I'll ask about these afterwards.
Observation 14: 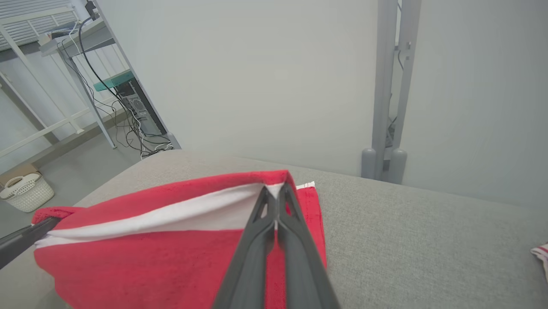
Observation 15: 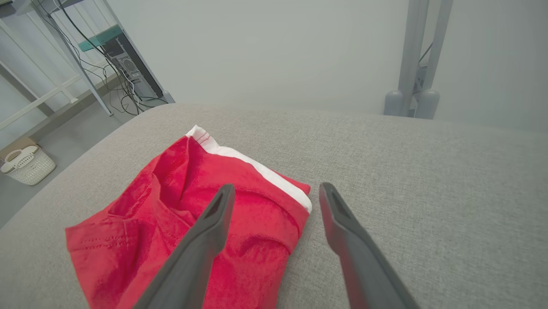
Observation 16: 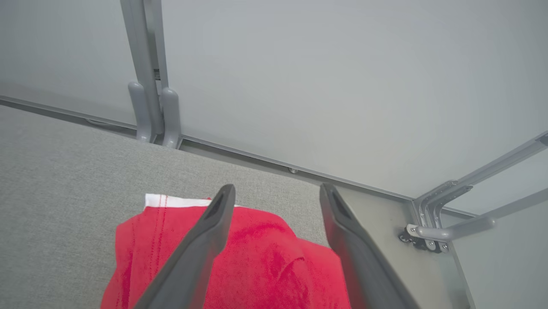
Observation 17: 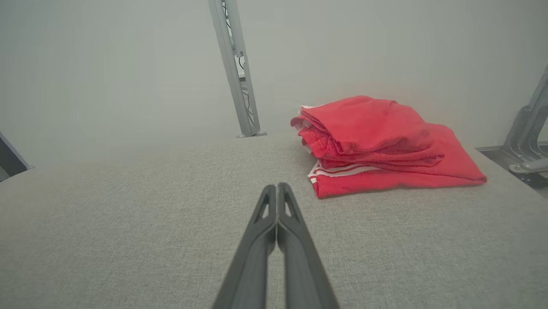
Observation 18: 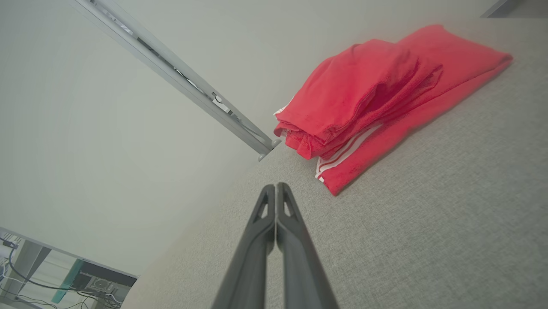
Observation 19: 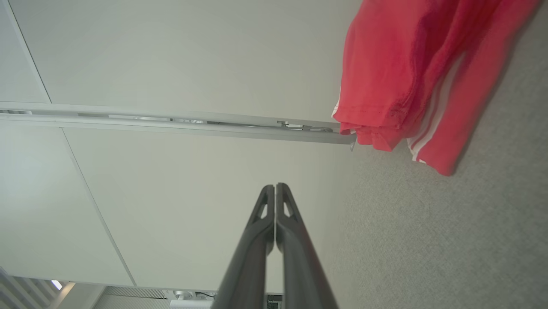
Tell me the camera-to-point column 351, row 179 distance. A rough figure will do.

About 38 centimeters

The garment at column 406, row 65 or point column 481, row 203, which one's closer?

Point column 481, row 203

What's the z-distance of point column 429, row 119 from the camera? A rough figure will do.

About 19 centimeters

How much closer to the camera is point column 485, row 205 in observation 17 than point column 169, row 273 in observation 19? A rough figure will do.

86 centimeters

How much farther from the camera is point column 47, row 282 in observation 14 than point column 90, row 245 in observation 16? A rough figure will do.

12 centimeters

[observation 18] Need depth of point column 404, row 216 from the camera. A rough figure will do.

About 18 centimeters

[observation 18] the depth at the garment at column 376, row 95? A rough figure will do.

About 23 centimeters

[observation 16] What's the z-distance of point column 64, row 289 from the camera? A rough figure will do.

About 18 centimeters

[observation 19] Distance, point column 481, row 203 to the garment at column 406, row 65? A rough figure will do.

About 12 centimeters

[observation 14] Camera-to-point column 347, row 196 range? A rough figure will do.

About 31 centimeters

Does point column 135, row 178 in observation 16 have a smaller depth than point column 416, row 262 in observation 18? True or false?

False

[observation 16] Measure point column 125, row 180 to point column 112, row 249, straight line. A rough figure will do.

About 9 centimeters

